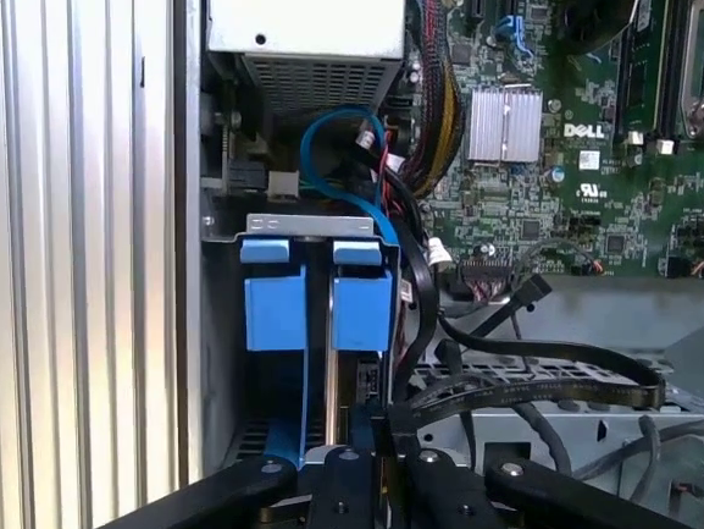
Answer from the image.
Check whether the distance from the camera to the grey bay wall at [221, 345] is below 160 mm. No
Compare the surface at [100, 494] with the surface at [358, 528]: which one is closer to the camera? The surface at [358, 528]
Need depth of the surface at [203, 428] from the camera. 163 mm
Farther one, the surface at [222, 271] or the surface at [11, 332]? The surface at [11, 332]
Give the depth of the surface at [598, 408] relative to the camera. 250 mm
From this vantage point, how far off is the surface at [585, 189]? 313 mm
